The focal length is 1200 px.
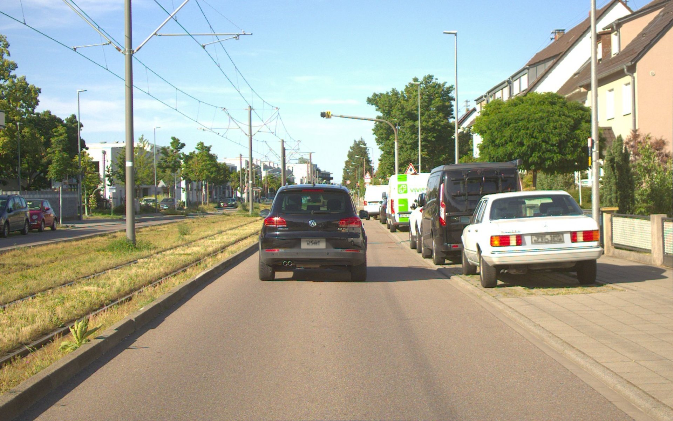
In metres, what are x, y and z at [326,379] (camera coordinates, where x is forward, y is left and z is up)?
(9.65, 0.06, -1.38)

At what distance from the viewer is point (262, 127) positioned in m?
78.1

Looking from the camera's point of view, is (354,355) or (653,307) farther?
(653,307)

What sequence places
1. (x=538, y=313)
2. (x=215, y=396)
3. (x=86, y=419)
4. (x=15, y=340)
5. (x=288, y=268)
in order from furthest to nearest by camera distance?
(x=288, y=268) > (x=538, y=313) > (x=15, y=340) > (x=215, y=396) > (x=86, y=419)

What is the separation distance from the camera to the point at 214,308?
15475 mm

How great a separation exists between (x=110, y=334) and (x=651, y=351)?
17.4 feet

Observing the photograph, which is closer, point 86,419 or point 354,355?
point 86,419

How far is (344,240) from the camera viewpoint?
19.4 m

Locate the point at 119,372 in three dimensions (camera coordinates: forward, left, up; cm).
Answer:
(1001, 179, -137)

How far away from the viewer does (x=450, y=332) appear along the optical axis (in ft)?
42.5

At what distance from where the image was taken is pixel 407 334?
41.4 ft

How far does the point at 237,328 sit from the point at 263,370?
10.4ft

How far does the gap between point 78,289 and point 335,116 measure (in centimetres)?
4528

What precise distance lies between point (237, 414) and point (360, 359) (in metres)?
2.83

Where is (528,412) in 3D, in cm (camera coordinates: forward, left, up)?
(835, -135, -142)

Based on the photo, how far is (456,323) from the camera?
1367 cm

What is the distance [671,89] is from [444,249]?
23932 millimetres

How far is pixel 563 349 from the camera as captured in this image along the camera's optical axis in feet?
37.6

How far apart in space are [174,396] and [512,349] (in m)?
3.85

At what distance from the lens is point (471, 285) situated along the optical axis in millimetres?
19680

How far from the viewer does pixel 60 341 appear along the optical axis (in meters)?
12.6

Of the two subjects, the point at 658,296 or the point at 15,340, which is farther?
the point at 658,296

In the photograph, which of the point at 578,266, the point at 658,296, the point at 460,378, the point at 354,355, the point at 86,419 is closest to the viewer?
the point at 86,419
